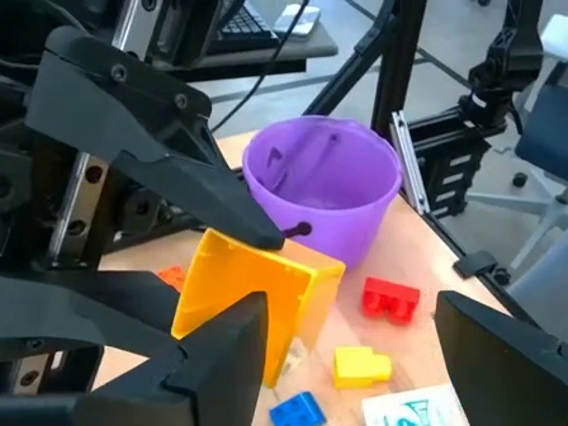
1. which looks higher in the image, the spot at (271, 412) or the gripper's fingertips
the gripper's fingertips
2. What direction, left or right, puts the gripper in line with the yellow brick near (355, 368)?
right
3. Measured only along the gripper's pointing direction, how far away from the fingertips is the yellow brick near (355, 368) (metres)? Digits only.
0.236
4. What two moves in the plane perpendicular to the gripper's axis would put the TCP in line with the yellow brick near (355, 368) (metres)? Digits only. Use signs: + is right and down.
0.032, 0.207
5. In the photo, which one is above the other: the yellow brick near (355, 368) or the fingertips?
the fingertips
